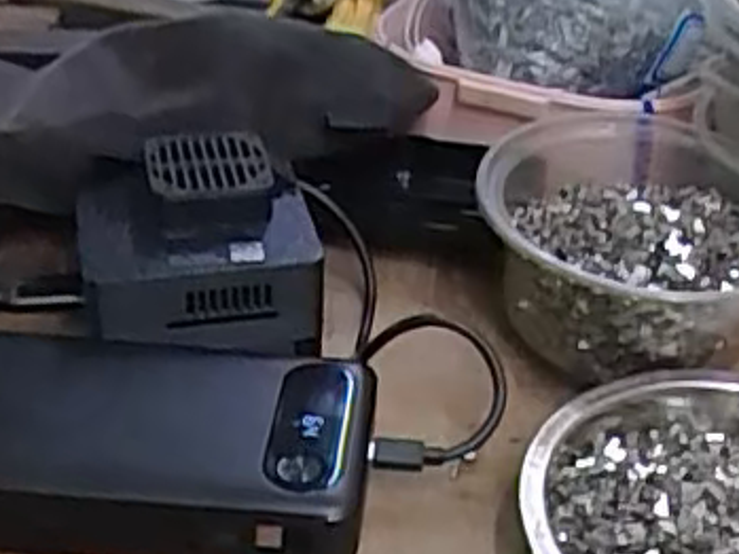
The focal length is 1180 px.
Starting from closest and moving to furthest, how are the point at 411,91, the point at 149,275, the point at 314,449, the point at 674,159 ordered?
the point at 314,449 < the point at 149,275 < the point at 674,159 < the point at 411,91

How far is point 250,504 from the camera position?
32.5 centimetres

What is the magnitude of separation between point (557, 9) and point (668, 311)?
0.179 meters

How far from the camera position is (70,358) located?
38.3 centimetres

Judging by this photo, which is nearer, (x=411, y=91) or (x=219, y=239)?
(x=219, y=239)

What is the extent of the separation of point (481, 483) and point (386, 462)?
0.031 m

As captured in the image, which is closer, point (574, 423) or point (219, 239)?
point (574, 423)

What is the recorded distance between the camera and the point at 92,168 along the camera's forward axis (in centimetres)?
43.1

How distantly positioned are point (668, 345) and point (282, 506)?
13.8 centimetres

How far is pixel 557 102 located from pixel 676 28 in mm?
62

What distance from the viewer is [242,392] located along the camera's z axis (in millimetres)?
370

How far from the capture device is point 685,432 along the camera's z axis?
1.233ft

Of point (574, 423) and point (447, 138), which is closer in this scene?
point (574, 423)

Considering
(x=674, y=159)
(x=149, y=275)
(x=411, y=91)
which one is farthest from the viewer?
(x=411, y=91)

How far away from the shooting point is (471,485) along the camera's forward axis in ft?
1.193

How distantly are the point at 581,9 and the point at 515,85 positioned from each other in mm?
44

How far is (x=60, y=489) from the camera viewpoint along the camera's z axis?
12.98 inches

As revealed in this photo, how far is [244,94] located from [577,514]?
8.66 inches

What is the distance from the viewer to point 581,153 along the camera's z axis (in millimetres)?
449

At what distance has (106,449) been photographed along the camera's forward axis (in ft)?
1.147

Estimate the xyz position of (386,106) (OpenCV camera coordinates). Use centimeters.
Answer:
(0.7, -6.8, 47.6)

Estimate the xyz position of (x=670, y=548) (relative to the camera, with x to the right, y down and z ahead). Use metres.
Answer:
(0.080, 0.073, 0.308)

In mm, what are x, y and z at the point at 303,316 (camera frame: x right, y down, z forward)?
(-22, 14, 409)
